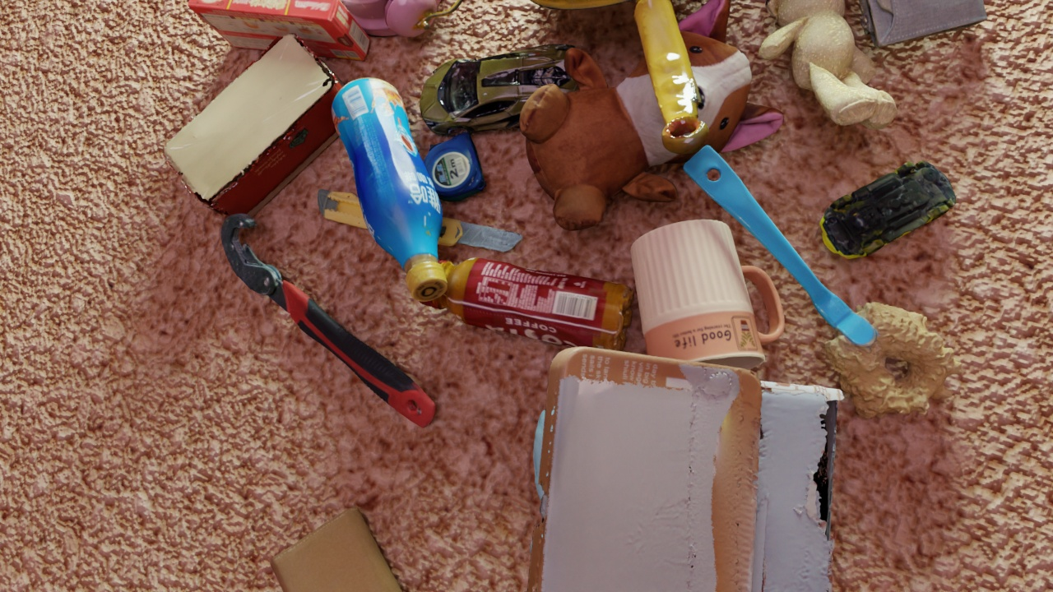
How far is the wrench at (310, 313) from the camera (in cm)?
66.9
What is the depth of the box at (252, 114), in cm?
69.8
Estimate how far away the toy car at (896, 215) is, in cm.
57.9
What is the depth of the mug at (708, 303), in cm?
57.5
